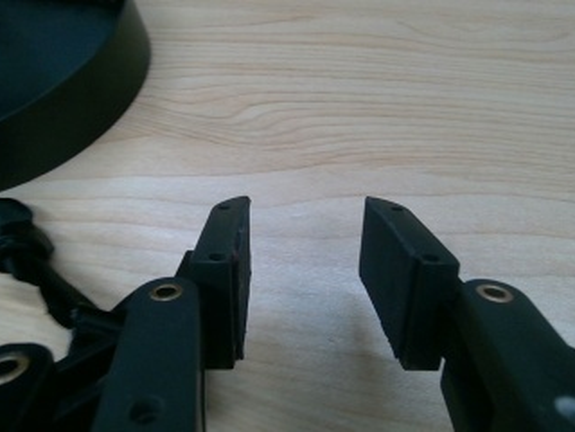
Tell me if the spot at pixel (572, 297) is nearer to the camera than 5.6 centimeters.
=> No
How much more remote from the camera is the spot at pixel (450, 80) than the spot at pixel (47, 222), in centimetres? Answer in a sentence.
=> The additional distance from the camera to the spot at pixel (450, 80), beyond the spot at pixel (47, 222), is 2.6 centimeters.
Tell me how far into the scene the spot at pixel (168, 96) sits, measured from the camera. [centimetres] Answer in a sentence.
=> The photo places the spot at pixel (168, 96) at a depth of 18.1 centimeters.
Which one's further back, the spot at pixel (309, 380) or the spot at pixel (29, 171)? Answer in a sentence.
=> Comparing the spot at pixel (29, 171) and the spot at pixel (309, 380), the more distant object is the spot at pixel (29, 171).
Looking at this photo, what's the depth of the spot at pixel (159, 81), in centimetres? Answer in a sentence.
=> Looking through the camera, the spot at pixel (159, 81) is about 18.6 centimeters away.
how far away is the spot at pixel (309, 380) from the spot at pixel (572, 297)
[centimetres] Answer in a sentence.
=> Going straight from the spot at pixel (572, 297) to the spot at pixel (309, 380) covers 8.4 centimeters.
